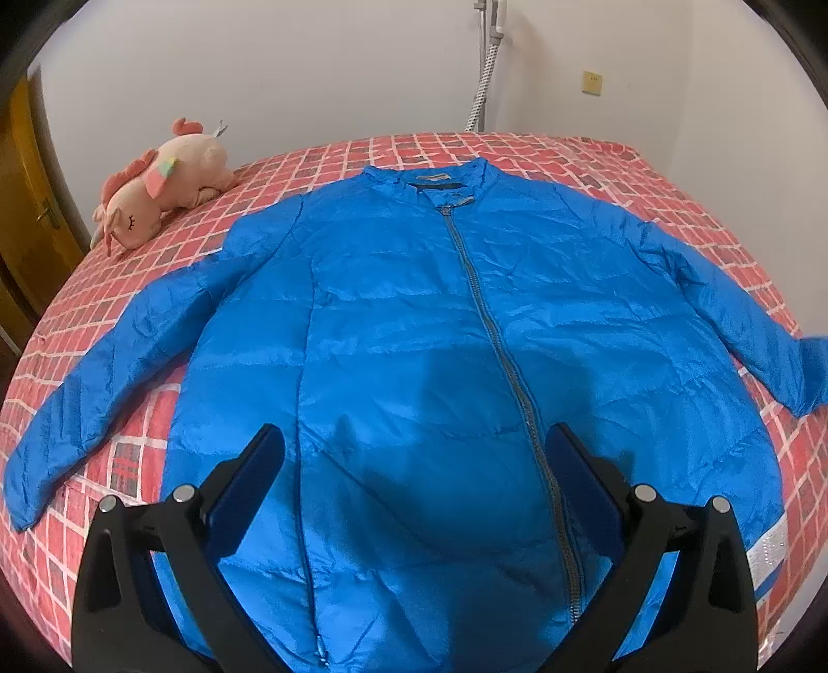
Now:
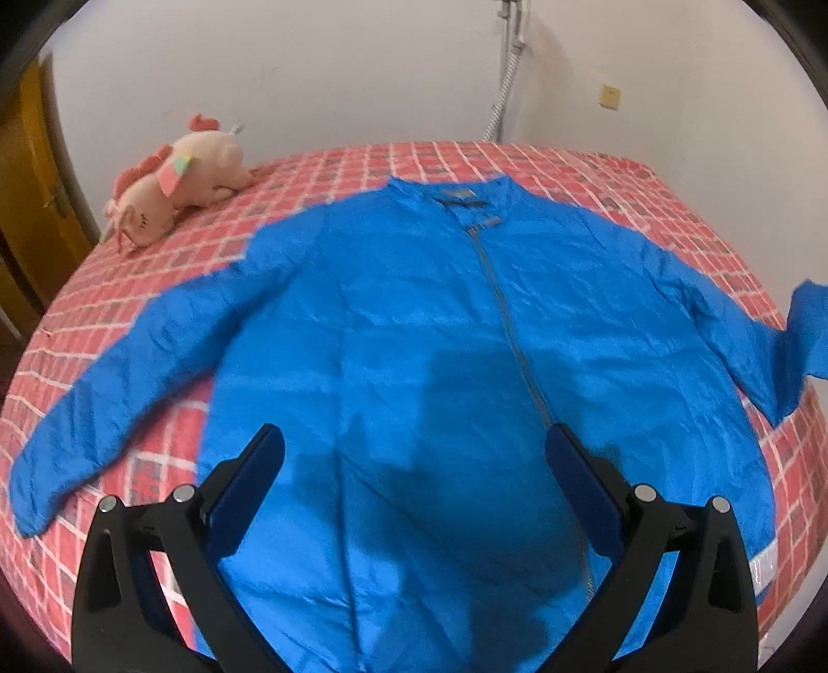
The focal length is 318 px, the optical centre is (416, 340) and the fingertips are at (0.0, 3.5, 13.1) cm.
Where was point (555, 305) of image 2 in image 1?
[529, 275]
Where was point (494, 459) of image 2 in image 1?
[457, 425]
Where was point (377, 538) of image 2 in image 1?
[335, 511]
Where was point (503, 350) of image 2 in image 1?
[471, 318]
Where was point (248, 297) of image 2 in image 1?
[220, 280]
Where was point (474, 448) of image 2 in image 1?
[437, 415]
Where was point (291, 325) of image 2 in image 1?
[262, 305]
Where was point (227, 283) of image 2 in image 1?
[204, 271]
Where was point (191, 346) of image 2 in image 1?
[167, 329]
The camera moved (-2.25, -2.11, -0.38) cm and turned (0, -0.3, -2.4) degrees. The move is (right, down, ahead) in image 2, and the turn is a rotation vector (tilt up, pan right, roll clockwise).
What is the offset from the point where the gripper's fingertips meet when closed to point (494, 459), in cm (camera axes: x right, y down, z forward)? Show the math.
Same point in image 1: (457, 425)
Lens distortion: too large to triangulate
Estimated depth ≈ 16.4 cm
Right of the camera ≈ 4.3 cm
Down from the camera ≈ 6.6 cm
From the fingertips = (right, down, depth) − fingertips = (4.3, 6.6, 16.4) − (0.0, 3.5, 13.1) = (4.3, 3.1, 3.3) cm
Between the fingers? no
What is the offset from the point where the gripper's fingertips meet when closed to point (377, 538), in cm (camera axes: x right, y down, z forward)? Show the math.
Same point in image 1: (335, 511)
Lens distortion: too large to triangulate
Estimated depth ≈ 13.9 cm
Right of the camera ≈ -2.0 cm
Down from the camera ≈ 10.1 cm
From the fingertips = (right, down, depth) − fingertips = (-2.0, 10.1, 13.9) − (0.0, 3.5, 13.1) = (-2.0, 6.6, 0.8) cm
Between the fingers? no
